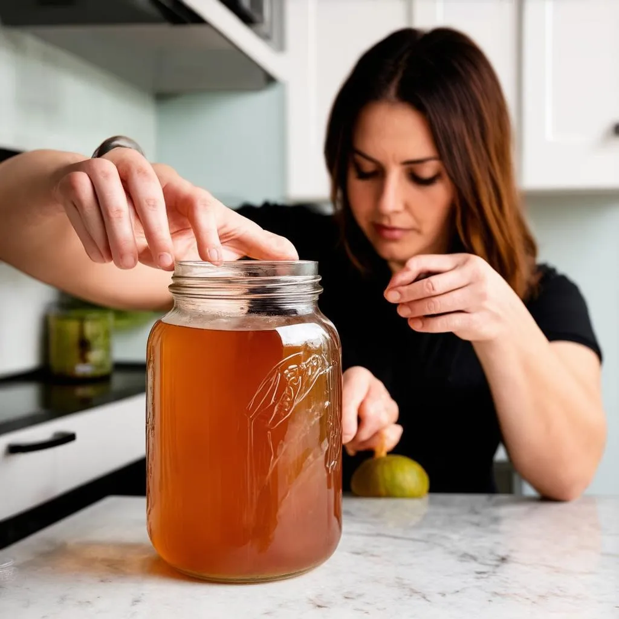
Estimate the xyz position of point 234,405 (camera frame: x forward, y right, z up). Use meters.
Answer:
(0.55, -0.06, -0.07)

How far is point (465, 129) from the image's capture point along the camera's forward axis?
47.5 inches

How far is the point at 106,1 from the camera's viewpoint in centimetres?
124

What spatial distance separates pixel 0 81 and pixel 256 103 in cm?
92

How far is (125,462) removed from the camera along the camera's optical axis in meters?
1.42

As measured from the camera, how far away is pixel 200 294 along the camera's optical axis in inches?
22.8

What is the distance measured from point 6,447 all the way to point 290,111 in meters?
1.33

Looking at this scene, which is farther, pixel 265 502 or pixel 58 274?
pixel 58 274

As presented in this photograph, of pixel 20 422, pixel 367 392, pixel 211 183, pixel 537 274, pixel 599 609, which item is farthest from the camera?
pixel 211 183

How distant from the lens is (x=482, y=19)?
1966 millimetres

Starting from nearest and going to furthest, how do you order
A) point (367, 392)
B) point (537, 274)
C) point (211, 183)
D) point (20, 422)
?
point (367, 392)
point (20, 422)
point (537, 274)
point (211, 183)

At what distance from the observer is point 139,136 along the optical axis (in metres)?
2.22

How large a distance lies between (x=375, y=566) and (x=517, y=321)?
423mm

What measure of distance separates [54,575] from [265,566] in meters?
0.19

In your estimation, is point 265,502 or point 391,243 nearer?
point 265,502

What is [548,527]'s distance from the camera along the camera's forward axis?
759mm

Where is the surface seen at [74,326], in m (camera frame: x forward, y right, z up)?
(1.67, -0.53, -0.04)

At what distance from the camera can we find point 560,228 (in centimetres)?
229

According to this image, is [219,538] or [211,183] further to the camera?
[211,183]

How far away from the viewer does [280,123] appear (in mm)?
2221

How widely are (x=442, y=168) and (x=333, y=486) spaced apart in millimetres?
729

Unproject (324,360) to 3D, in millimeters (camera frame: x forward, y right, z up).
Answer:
(594, 12, -41)

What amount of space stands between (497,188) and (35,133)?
0.99 meters
